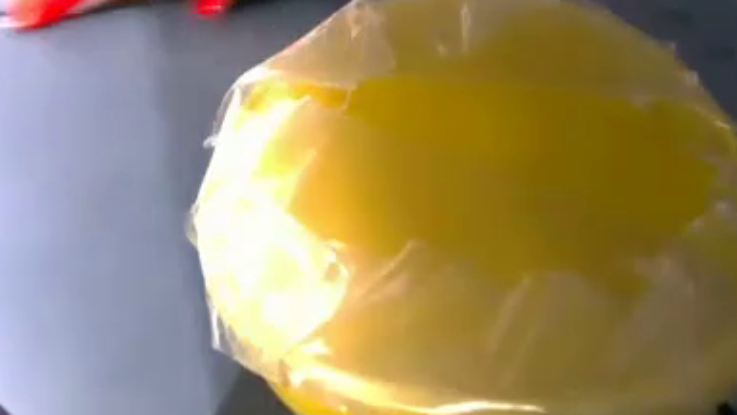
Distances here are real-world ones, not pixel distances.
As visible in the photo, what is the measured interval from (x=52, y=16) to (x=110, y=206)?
0.652 feet

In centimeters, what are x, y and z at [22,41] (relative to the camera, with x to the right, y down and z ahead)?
(-24.0, -11.5, 44.6)

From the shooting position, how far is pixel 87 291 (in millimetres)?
307

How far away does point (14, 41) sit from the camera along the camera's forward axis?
445 millimetres

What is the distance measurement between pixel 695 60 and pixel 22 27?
1.444 ft

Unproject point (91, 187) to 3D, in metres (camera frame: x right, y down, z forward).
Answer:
(-0.155, -0.011, 0.356)

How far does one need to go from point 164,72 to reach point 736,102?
0.357m

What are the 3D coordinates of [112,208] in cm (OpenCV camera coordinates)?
(-13.9, 0.1, 34.6)

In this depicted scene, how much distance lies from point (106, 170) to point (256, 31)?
0.174 meters

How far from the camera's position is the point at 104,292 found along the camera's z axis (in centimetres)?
30.8

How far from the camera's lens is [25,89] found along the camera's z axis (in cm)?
41.0

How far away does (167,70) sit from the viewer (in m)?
0.440

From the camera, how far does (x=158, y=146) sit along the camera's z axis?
0.385 m

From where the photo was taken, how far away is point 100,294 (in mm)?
307

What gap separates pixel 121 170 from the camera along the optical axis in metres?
0.368

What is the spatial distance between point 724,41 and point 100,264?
0.949 feet

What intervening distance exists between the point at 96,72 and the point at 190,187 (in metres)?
0.131

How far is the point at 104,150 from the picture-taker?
0.378 m
